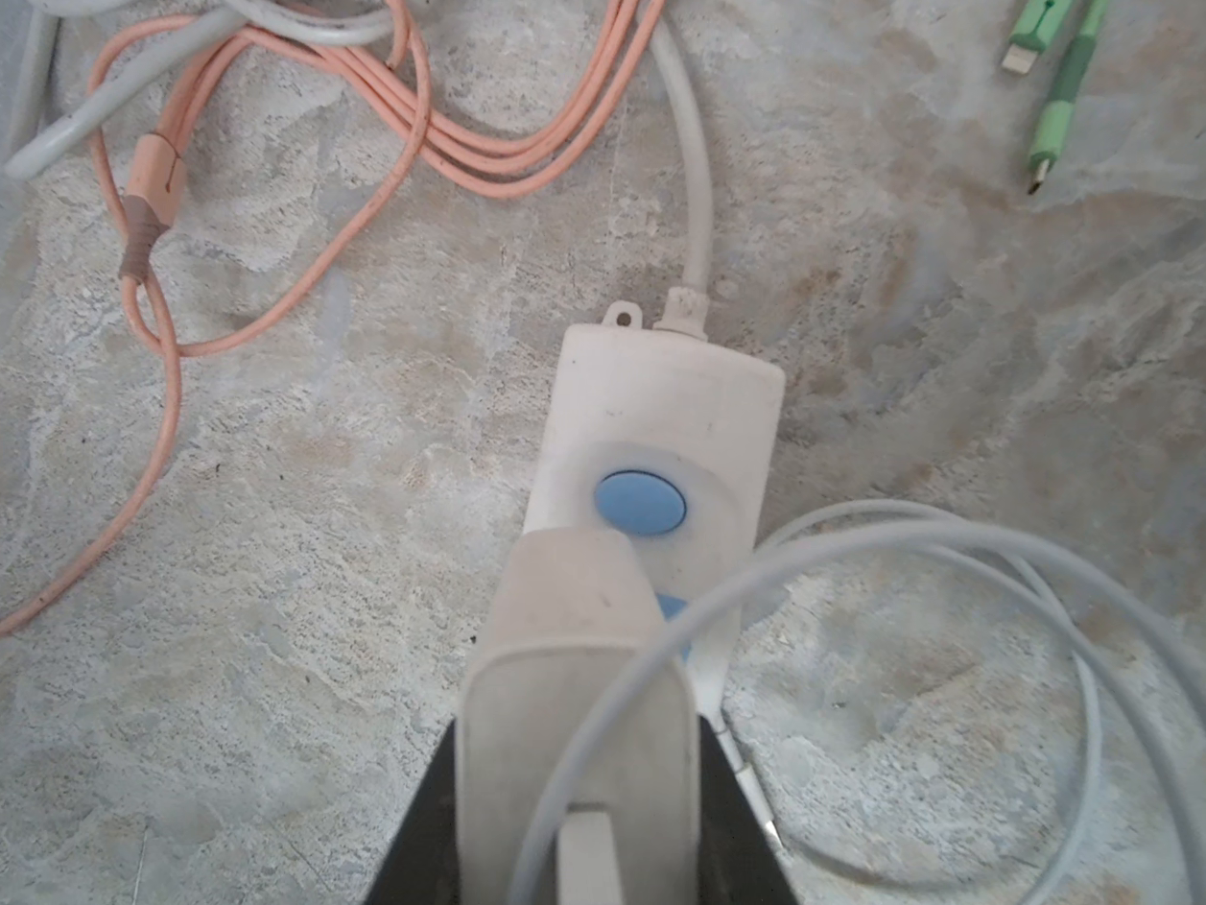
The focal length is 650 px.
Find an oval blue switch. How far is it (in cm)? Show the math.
Location: (641, 503)
Edges: (595, 503), (685, 503)
Size in pixels = 685 − 595 = 90 px
True size ≈ 2.0 cm
Depth = focal length × true size ÷ size in pixels = 650 × 2.0 ÷ 90 = 14.4 cm
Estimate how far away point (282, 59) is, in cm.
20.1
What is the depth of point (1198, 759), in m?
0.15
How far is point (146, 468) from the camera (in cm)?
19.7
